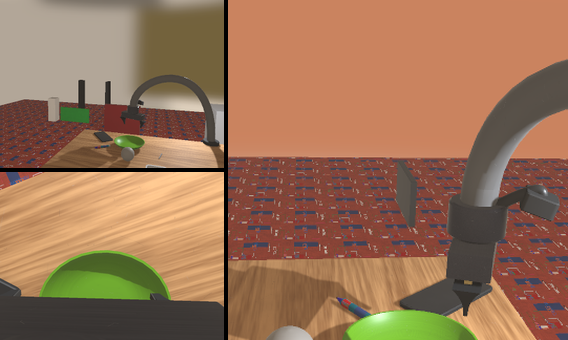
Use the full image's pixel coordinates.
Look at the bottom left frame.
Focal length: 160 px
pixel (44, 185) z-depth (centimetres): 19.9
Euclidean distance pixel (54, 247) to pixel (120, 213) (centimetres): 10.1
range to the bowl near (104, 278) (centimetres): 23.6
pixel (120, 213) camera range (centimetres): 21.5
pixel (100, 206) depth from viewpoint (centimetres): 21.1
farther object (pixel (78, 236) | pixel (10, 173)): pixel (10, 173)
distance from camera to pixel (81, 294) (centimetres): 24.1
pixel (54, 247) observed depth (centimetres): 22.3
